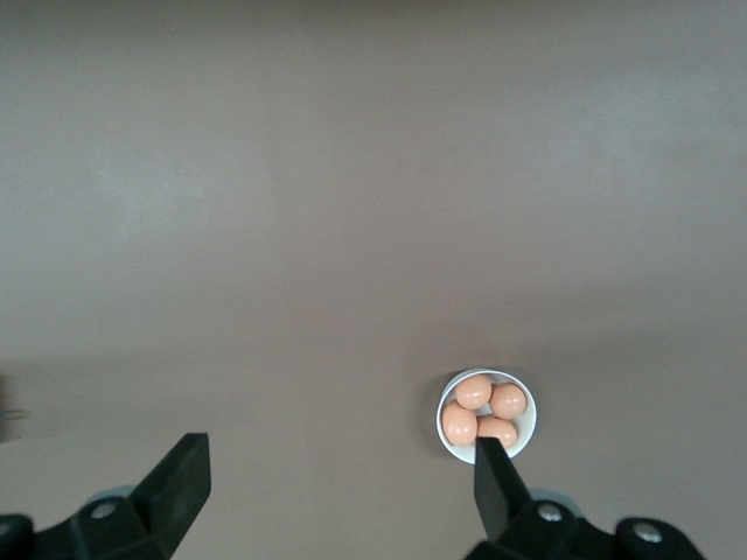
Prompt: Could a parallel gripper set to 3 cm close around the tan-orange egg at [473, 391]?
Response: No.

